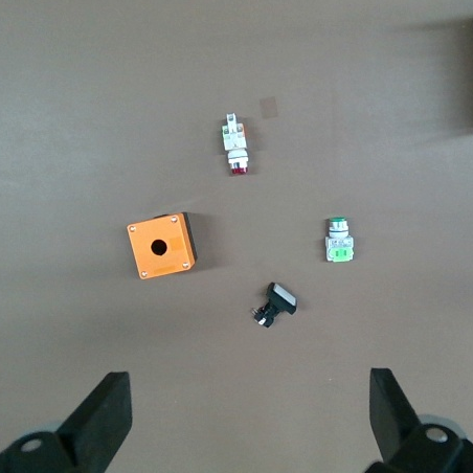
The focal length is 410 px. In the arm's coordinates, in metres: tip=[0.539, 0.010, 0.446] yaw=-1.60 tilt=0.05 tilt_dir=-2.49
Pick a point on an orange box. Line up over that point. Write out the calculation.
Orange box: at (162, 242)
Where the gripper would land: (262, 230)
Gap right in the picture: about -0.136 m
Gap up in the picture: about -0.005 m
Picture right, in the arm's axes = (cos(yaw), sin(yaw)) = (cos(-1.60), sin(-1.60)) = (-0.029, -1.000)
Picture up, in the arm's axes = (-sin(yaw), cos(yaw)) = (1.000, -0.029)
Move = gap right * picture right + gap up * picture up = -0.136 * (-0.029, -1.000) + (-0.005) * (1.000, -0.029) = (-0.001, 0.136) m
New position = tip + move = (0.539, 0.010) + (-0.001, 0.136) = (0.538, 0.146) m
Distance to move = sqrt((-0.001)^2 + 0.136^2) = 0.136 m
Lined up already (within 0.02 m)? 0.136 >= 0.02, so no
